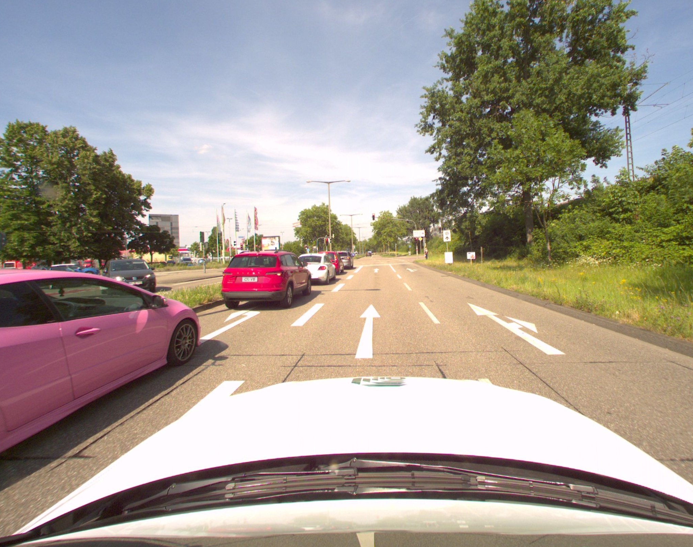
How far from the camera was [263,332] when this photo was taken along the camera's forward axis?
6.62 m

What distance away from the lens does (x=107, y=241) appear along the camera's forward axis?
6061 cm

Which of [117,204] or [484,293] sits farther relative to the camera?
[117,204]

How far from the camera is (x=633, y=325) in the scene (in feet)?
17.6

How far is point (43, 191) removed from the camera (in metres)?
50.9

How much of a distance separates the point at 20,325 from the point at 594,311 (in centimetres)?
852

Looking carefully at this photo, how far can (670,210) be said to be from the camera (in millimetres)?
12605

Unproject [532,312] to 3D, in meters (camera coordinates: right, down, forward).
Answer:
(4.43, 0.92, 7.53)

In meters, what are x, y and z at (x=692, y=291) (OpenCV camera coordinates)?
(8.52, 0.45, 7.44)

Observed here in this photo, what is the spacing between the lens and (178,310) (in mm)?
4745

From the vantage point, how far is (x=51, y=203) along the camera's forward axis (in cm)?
5014

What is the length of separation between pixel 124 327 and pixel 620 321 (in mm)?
7611

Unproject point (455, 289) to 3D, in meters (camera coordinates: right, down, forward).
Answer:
(4.27, 0.61, 12.51)

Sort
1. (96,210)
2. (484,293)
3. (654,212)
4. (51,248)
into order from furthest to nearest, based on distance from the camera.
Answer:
(96,210) → (51,248) → (654,212) → (484,293)

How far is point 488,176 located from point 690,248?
7.95 m

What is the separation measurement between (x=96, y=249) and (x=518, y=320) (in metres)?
64.5

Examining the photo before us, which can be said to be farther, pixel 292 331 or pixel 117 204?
pixel 117 204

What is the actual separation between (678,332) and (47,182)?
69554 millimetres

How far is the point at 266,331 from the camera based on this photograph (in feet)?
22.1

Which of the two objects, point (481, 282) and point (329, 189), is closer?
point (481, 282)

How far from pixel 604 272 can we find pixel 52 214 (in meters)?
72.5

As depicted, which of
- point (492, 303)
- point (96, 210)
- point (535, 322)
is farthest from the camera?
point (96, 210)

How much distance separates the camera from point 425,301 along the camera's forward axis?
9751mm
